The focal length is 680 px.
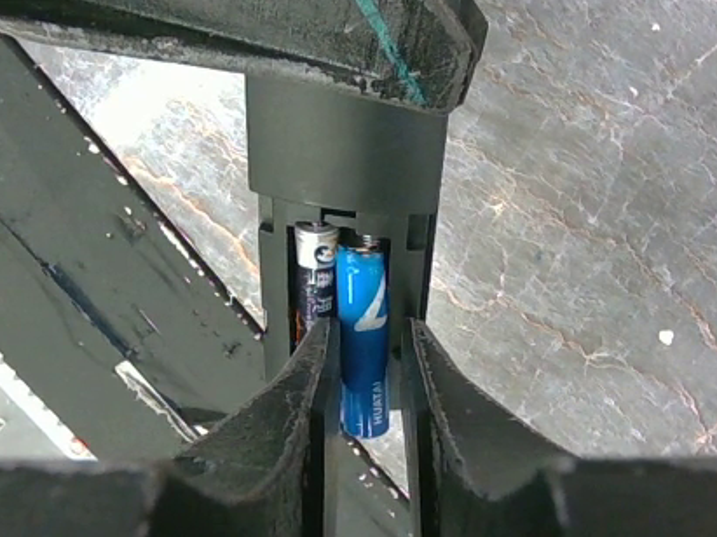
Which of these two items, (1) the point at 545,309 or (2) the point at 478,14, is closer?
(2) the point at 478,14

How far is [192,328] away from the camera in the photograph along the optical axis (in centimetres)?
33.3

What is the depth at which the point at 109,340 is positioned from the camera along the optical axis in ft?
1.110

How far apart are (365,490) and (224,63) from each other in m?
0.282

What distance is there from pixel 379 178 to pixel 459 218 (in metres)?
0.180

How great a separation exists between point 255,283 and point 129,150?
83 millimetres

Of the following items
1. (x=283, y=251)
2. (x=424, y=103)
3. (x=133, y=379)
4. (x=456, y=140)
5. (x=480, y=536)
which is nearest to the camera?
(x=480, y=536)

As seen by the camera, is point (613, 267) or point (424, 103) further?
point (613, 267)

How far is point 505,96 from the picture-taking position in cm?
28.3

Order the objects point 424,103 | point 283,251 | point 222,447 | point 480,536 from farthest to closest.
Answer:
point 283,251
point 424,103
point 222,447
point 480,536

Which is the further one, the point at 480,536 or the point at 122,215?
the point at 122,215

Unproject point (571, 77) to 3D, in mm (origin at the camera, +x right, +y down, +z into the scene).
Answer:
(88, -79, 277)

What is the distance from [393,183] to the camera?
0.127 metres

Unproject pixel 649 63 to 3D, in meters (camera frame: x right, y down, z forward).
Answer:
(0.119, -0.084, 0.272)

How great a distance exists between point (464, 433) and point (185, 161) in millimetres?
251

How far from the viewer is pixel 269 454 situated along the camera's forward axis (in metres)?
0.080

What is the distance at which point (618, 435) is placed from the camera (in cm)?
32.5

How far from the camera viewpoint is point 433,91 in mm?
109

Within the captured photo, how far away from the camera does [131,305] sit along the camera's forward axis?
1.090 ft

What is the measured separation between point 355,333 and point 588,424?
223mm

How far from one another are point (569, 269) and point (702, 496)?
0.281m

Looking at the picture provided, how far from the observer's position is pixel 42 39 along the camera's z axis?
4.11 inches

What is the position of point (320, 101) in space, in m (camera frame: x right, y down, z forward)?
(-0.007, -0.029, 0.120)
